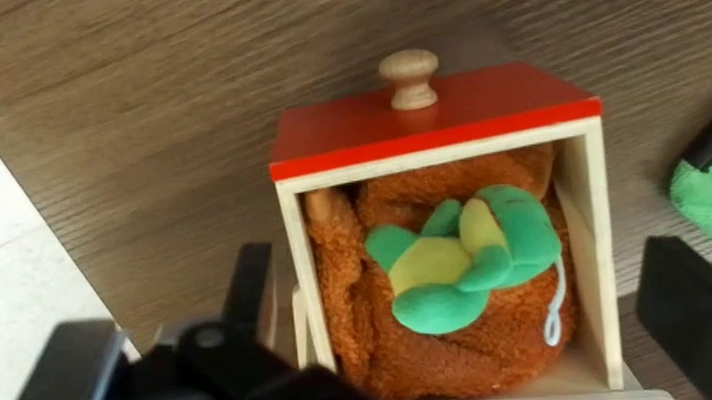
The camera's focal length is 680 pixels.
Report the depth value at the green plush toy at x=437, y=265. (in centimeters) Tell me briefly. Around 23.1 centimetres.
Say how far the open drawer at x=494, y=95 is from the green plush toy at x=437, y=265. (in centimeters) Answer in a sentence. They're about 7.2 centimetres apart.
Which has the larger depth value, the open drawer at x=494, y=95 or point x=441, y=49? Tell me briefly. point x=441, y=49
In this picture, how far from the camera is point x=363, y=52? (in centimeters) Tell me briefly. Around 30.9 centimetres.
